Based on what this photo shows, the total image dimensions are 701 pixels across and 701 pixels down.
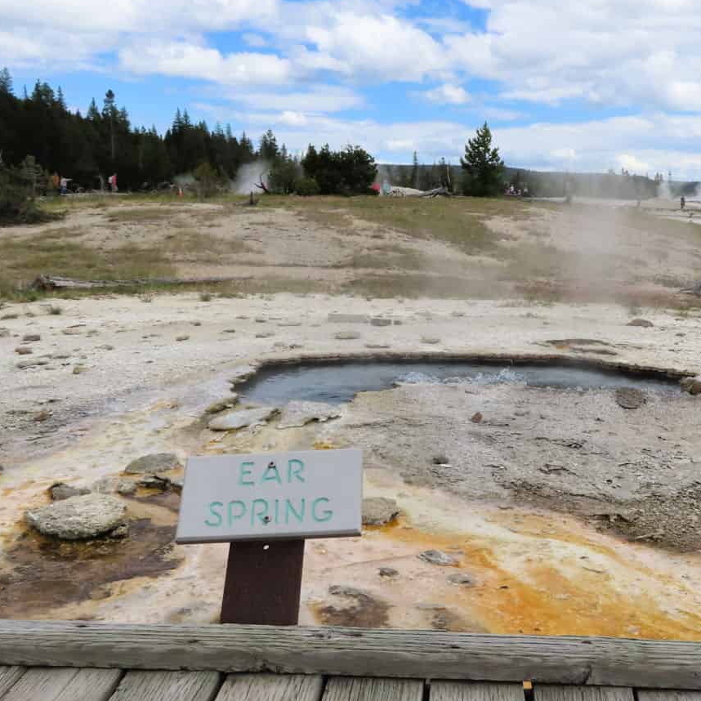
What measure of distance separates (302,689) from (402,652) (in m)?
0.18

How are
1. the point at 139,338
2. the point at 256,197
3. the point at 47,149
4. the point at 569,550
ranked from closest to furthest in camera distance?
the point at 569,550
the point at 139,338
the point at 256,197
the point at 47,149

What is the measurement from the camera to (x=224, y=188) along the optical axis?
35695 mm

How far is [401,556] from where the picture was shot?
3.33 metres

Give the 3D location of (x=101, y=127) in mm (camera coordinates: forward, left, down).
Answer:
(52854, 15302, -13756)

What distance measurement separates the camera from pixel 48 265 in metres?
13.2

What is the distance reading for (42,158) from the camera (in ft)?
135

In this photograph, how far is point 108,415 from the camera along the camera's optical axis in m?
5.16

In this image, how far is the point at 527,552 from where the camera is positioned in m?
3.38

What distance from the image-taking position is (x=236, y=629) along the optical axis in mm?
1554

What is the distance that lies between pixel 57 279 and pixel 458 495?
8.71 meters

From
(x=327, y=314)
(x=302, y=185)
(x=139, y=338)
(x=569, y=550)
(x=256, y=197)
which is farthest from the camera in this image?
(x=302, y=185)

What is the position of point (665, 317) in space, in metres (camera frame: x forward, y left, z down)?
(9.40, -3.58, -0.38)

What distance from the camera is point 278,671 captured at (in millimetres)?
1475

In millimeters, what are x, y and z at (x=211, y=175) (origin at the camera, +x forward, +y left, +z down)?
(35864, 5850, -7376)

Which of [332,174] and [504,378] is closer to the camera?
[504,378]

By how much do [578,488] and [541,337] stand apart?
3.79 m

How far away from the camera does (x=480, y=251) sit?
15.5m

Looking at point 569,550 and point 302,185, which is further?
point 302,185

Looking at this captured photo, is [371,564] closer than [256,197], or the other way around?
[371,564]

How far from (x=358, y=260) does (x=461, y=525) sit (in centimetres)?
1084

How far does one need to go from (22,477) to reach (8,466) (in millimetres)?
204

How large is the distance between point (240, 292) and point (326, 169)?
76.9 feet
